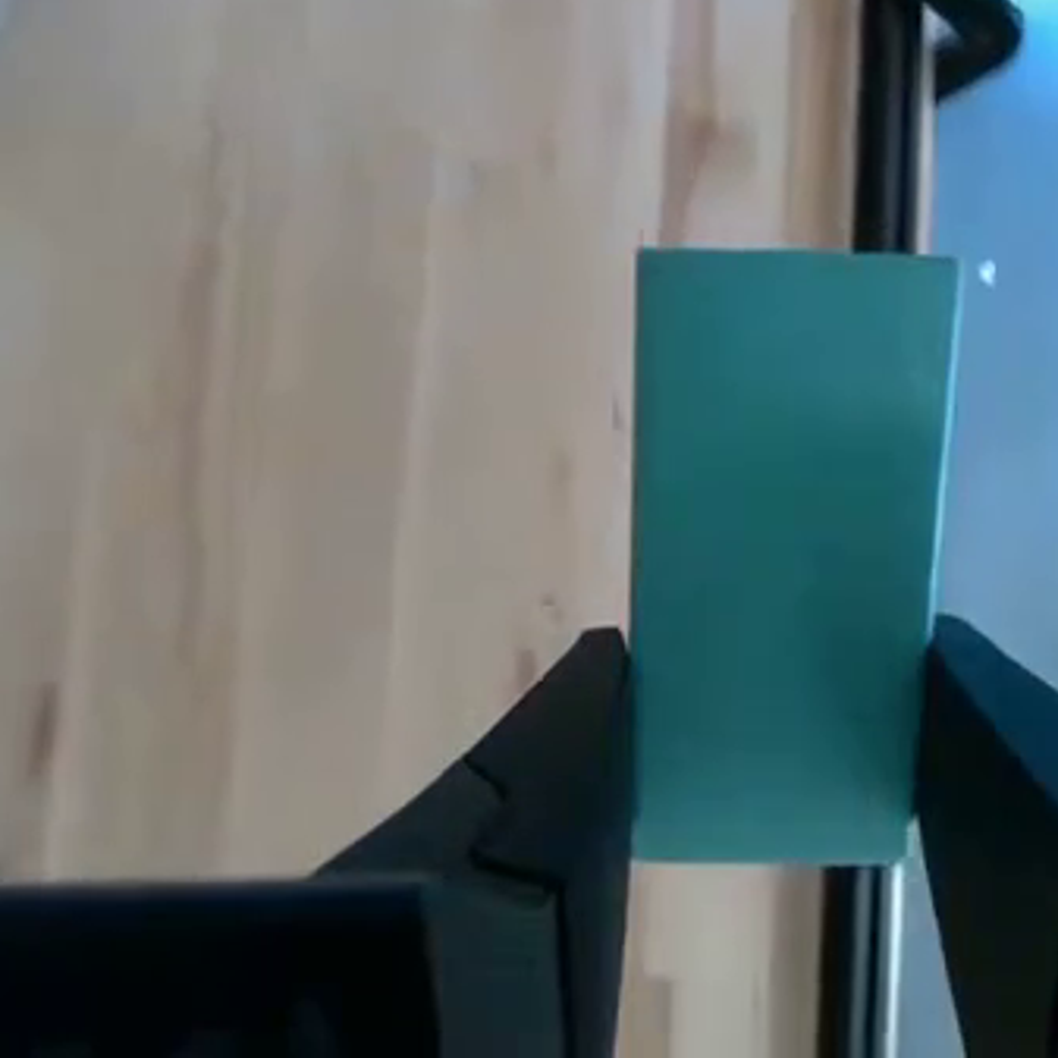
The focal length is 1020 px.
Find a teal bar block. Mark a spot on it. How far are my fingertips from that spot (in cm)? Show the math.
Where the fingertips would meet: pixel (762, 666), depth ≈ 10.9 cm
Teal bar block: pixel (792, 525), depth ≈ 9.3 cm
Ahead = object depth - fingertip depth = 9.3 - 10.9 = -1.6 cm
Right of the fingertips ≈ 0.1 cm
Down from the fingertips ≈ -1.6 cm
Total distance = √(ahead² + right² + down²) = √((-1.6)² + 0.1² + (-1.6)²) = 2.3 cm
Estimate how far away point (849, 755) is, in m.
0.097
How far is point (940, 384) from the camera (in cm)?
9.1
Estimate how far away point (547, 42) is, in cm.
36.8
